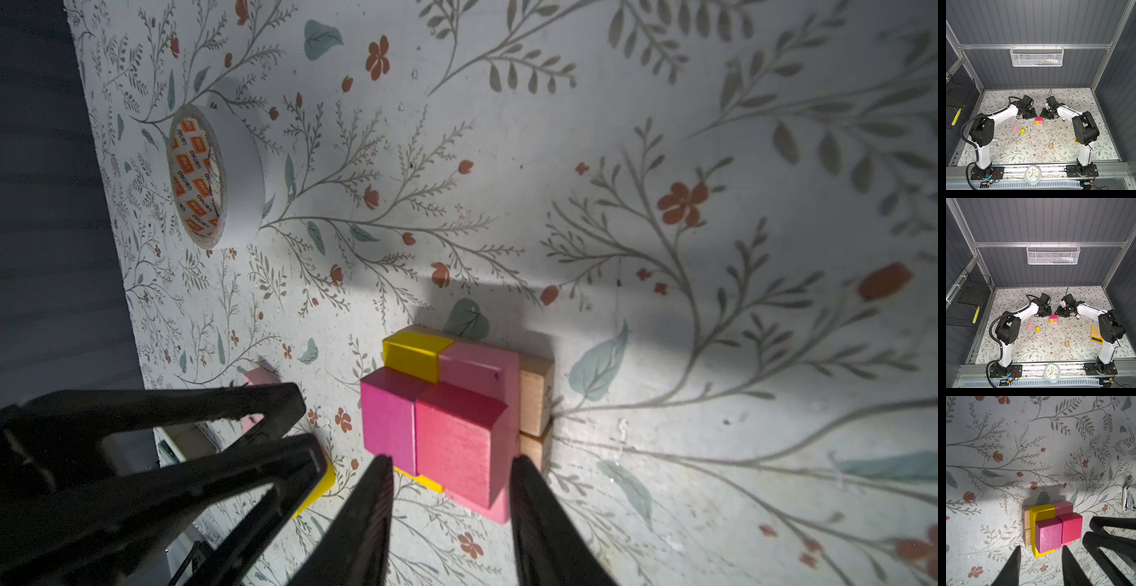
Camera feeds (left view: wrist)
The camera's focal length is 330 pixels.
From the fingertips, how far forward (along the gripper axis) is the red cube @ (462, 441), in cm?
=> 1.4 centimeters from the fingertips.
